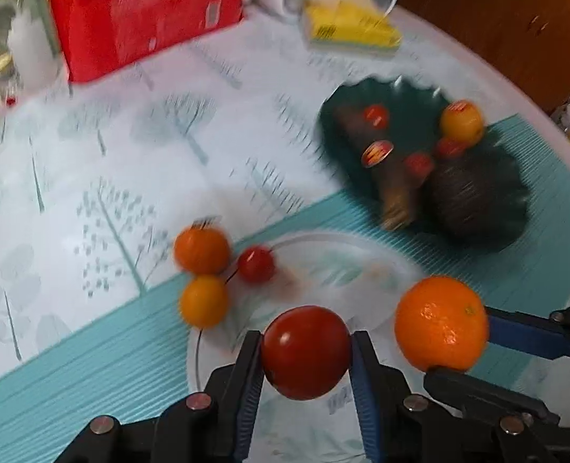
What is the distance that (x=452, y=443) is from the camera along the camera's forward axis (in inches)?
2.15

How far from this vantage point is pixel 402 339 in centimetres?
12.5

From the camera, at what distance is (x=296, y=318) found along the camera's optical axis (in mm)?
109

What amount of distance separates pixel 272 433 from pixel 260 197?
181mm

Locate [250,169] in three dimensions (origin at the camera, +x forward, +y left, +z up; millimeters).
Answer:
(285, 31, 55)

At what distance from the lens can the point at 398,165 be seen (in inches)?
9.91

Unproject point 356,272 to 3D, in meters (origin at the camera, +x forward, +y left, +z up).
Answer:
(0.241, -0.054, -0.031)

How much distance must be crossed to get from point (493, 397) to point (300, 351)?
76 millimetres

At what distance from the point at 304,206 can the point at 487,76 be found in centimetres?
48.8

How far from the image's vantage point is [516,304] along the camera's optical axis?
0.781 feet

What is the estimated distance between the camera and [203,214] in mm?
256

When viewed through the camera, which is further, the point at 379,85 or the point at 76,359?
the point at 379,85

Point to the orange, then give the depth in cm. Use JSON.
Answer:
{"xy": [442, 323], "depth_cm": 11.5}

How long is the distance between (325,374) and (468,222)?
0.190 metres

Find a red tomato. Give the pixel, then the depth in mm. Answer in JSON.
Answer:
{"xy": [306, 352], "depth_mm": 102}

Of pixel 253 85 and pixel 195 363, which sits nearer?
pixel 195 363

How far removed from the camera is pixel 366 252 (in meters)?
0.251

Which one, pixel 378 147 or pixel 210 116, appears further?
pixel 210 116

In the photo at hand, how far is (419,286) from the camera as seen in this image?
0.132m
